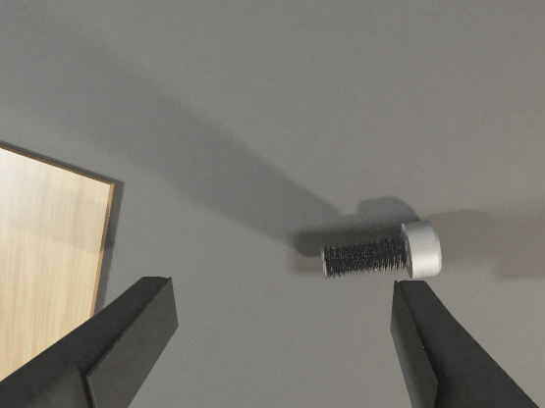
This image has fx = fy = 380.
**Looking through the wrist camera, do I go up or down to face the bolt @ 389,253 head-on?**
up

**Guess how far the point at 189,178 is from the lens. I need it in cm. No need to be exact.**
13 centimetres

**Looking at the gripper, is the point at 53,155 off to its left or its right?**
left

**How far is the point at 53,155 in front of your fingers, counting only the direction they point? I need it in cm. No need to be exact.**
3 centimetres

**The gripper must shift which way to line up with the point at 189,178, left or right?**
left

**left/right distance from the fingertips to the bolt @ 389,253
I need it in cm. No need to be exact.**
3 centimetres right

**up or down in the cam view to aim at the point at 189,178**
up

